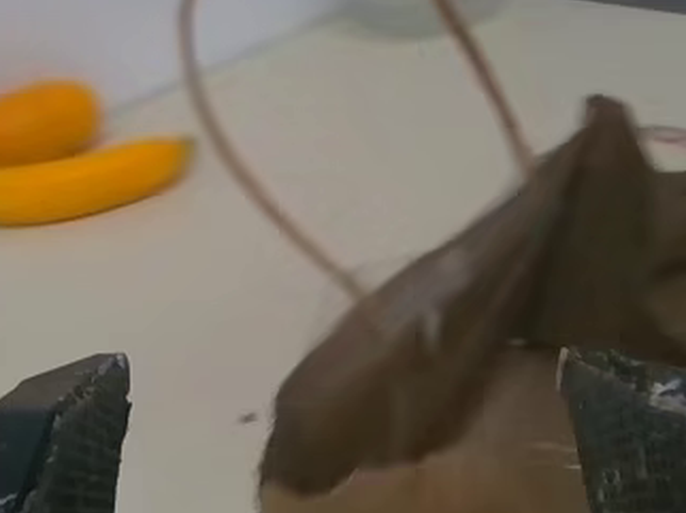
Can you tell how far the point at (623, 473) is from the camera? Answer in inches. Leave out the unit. 3.5
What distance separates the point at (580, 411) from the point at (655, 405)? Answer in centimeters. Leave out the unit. 1.8
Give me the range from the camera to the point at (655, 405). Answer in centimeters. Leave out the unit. 8.3
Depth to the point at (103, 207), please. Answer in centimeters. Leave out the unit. 56.8
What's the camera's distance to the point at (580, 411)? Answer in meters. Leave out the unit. 0.100
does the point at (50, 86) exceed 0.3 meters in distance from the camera Yes
